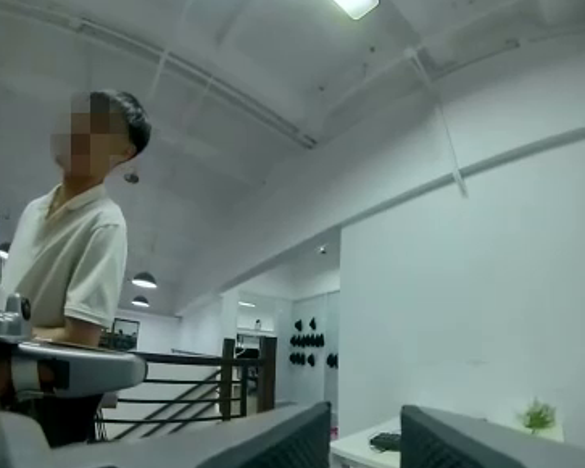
<question>How far does the camera sit from the keyboard at [382, 441] (m)?</question>
<answer>0.61</answer>
<question>What's the range from the camera to the spot at [307, 186] (m)?</question>
<answer>2.74</answer>
<question>If you stretched a string from the keyboard at [382, 441] straight to the spot at [348, 439], how long would it be (m)?</question>
<answer>0.17</answer>
